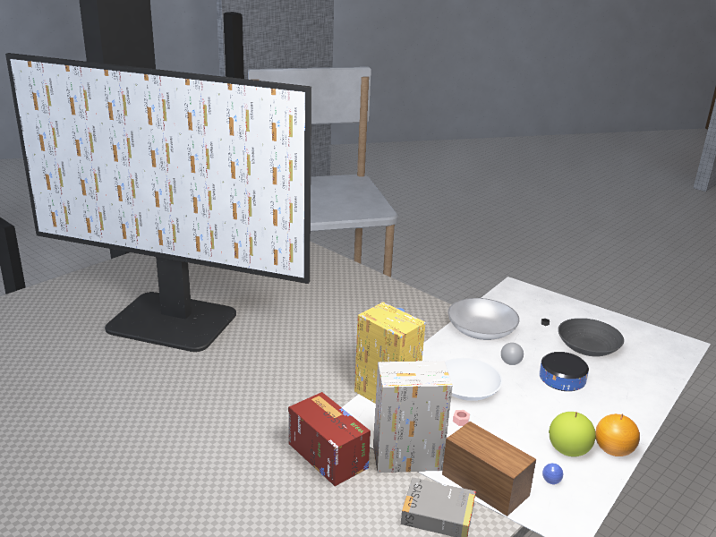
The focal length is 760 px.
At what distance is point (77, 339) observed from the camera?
1457 mm

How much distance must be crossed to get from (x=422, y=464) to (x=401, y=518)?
0.114 m

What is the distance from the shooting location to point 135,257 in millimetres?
1778

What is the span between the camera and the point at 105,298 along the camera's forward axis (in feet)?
5.253

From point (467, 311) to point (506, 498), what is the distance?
0.554m

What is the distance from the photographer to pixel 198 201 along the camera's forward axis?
1379 millimetres

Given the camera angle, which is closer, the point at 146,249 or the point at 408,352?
the point at 408,352

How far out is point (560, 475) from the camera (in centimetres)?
113.2

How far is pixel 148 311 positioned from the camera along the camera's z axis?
154.2 centimetres

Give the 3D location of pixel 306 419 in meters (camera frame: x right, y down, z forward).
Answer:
(-0.078, 0.228, 1.149)

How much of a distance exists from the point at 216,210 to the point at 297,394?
361mm

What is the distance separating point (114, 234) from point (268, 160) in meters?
0.376

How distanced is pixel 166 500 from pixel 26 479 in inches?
8.49

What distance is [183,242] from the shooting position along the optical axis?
1429 mm

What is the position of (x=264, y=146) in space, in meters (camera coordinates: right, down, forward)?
(-0.159, -0.208, 1.292)

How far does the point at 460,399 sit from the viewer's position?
52.30 inches

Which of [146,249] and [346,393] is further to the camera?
[146,249]

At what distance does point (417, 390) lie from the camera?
109.1 centimetres

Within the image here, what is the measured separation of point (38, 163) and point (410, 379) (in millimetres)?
849

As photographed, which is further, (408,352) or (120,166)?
(120,166)

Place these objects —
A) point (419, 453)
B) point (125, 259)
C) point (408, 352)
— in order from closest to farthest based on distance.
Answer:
point (419, 453) < point (408, 352) < point (125, 259)

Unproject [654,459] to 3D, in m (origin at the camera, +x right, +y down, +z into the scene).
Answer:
(0.835, 0.537, 2.138)

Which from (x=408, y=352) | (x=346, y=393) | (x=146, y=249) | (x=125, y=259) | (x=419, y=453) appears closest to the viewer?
(x=419, y=453)
